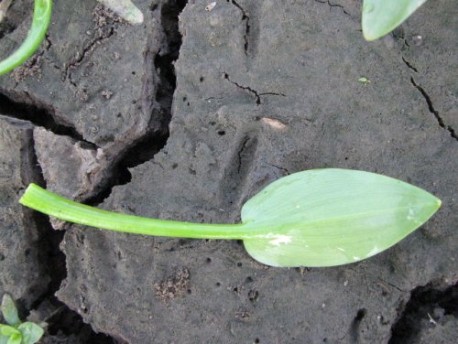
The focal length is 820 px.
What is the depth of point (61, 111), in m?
0.233
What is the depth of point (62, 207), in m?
0.205
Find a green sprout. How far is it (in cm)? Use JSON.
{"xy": [287, 216], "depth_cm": 20.6}
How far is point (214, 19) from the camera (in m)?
0.226
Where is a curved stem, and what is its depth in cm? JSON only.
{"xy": [124, 220], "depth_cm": 20.5}
